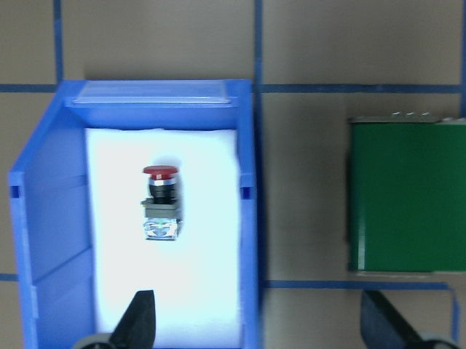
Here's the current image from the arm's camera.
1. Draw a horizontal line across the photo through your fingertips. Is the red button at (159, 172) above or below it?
In the photo, the red button at (159, 172) is above the fingertips.
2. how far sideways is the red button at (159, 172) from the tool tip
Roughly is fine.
About 9 centimetres to the left, I think.
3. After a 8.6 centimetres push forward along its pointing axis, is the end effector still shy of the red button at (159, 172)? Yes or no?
yes
